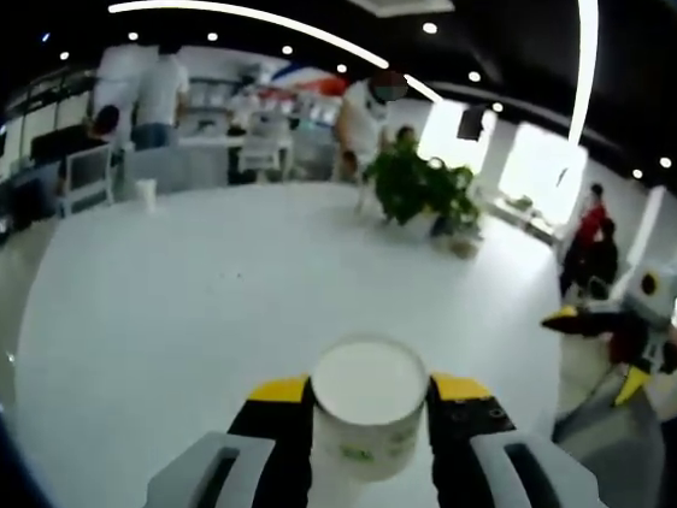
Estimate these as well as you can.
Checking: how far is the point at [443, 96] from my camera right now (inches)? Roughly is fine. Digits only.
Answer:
171
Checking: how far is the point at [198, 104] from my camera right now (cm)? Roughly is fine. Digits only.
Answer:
349
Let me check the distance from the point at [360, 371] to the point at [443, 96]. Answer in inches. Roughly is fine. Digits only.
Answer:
230
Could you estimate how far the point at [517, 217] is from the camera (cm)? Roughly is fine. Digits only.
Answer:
263
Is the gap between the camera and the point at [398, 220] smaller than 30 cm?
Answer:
no
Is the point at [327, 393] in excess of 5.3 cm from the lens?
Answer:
yes
